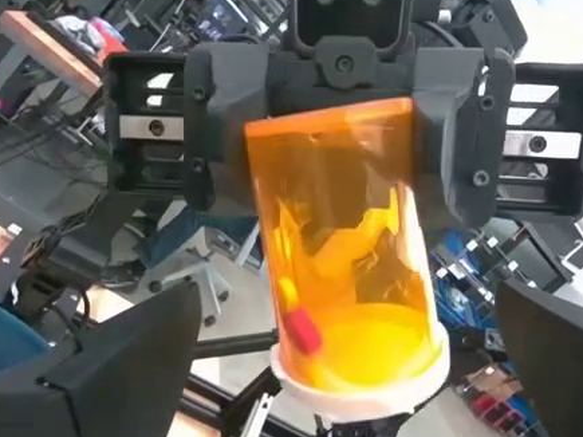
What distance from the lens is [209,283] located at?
2.690m

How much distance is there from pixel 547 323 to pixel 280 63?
133 millimetres

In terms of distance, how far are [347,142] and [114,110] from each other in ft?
0.395

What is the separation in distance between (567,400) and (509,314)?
0.023 meters

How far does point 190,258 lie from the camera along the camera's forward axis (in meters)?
2.710

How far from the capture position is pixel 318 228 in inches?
3.89

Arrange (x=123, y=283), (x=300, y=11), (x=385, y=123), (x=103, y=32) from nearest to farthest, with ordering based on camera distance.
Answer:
1. (x=385, y=123)
2. (x=300, y=11)
3. (x=103, y=32)
4. (x=123, y=283)

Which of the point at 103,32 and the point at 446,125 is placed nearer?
the point at 446,125

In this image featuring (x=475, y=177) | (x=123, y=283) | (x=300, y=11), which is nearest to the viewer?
(x=475, y=177)

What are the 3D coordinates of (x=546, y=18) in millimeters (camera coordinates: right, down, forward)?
(1811, -1424, 2982)

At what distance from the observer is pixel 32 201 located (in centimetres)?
193.6

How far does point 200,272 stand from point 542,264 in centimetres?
332.4

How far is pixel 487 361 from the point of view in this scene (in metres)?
0.685

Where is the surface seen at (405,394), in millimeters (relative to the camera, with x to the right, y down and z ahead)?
(25, 39, 94)

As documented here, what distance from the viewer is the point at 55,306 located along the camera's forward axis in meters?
0.597

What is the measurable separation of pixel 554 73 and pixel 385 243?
111 mm

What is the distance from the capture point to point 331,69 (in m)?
0.167

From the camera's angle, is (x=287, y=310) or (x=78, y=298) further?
(x=78, y=298)

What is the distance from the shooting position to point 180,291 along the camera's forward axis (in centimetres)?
9.8

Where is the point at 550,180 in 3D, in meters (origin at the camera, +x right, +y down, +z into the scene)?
(0.102, -0.015, 0.164)

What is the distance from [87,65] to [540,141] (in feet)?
5.736

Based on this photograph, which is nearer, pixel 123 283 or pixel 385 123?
pixel 385 123

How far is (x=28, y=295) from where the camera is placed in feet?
1.878
